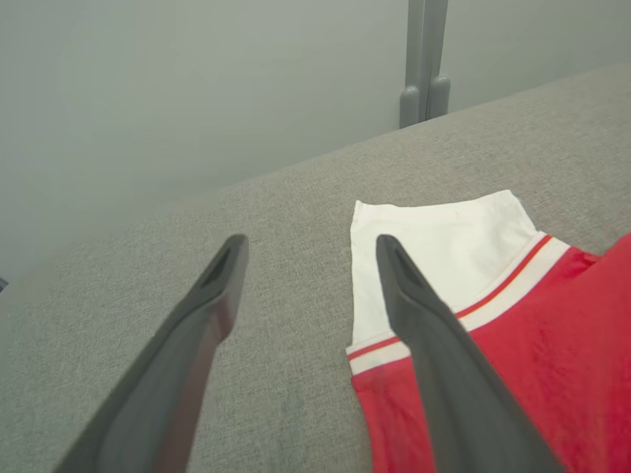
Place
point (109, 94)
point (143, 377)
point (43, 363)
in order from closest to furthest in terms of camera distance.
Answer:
point (143, 377) < point (43, 363) < point (109, 94)

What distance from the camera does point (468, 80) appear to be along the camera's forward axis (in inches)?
26.08

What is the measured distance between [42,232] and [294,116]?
56.1 cm

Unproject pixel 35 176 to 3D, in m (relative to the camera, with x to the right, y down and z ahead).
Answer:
(-0.494, -0.106, 0.526)

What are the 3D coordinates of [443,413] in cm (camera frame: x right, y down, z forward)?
(2.4, 3.4, 6.3)

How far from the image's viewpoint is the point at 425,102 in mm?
673

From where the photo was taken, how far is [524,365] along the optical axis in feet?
0.564

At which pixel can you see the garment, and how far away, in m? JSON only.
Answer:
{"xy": [571, 341], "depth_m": 0.171}

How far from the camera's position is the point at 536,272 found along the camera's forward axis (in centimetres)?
19.8

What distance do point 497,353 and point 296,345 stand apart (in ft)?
0.378

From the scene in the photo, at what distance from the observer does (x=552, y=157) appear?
0.911 feet

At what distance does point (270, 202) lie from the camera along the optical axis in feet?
1.005

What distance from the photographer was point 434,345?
70 mm

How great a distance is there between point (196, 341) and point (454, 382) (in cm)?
5.4

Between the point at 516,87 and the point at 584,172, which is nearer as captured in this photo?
the point at 584,172

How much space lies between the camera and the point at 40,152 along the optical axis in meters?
0.501

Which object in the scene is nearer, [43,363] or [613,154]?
[43,363]

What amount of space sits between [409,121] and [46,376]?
0.701 m
